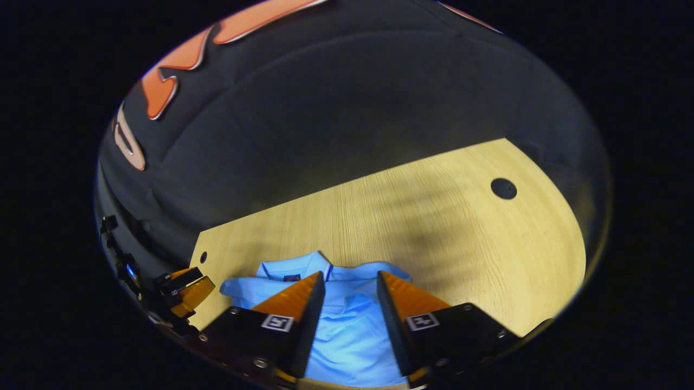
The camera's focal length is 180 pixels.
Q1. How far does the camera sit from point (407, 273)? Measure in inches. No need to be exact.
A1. 8 inches

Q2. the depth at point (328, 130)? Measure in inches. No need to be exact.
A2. 9 inches

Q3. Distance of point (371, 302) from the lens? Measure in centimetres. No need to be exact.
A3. 18 centimetres

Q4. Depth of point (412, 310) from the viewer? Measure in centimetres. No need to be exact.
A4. 8 centimetres

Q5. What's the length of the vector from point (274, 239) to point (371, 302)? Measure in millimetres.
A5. 240 millimetres

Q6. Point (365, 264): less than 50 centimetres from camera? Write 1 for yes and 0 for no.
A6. 1

